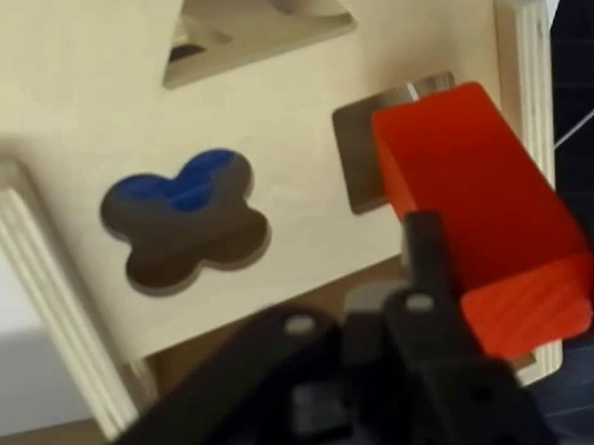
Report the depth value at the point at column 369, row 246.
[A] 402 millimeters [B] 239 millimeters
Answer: B
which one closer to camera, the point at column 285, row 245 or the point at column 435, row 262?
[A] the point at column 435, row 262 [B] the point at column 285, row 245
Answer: A
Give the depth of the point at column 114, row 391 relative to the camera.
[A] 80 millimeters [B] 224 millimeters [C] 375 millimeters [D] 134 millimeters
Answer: B
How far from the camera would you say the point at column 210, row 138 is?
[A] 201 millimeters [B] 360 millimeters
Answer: A
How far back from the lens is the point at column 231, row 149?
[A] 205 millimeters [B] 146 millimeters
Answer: A
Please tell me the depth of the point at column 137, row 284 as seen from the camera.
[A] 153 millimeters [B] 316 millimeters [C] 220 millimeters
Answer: C
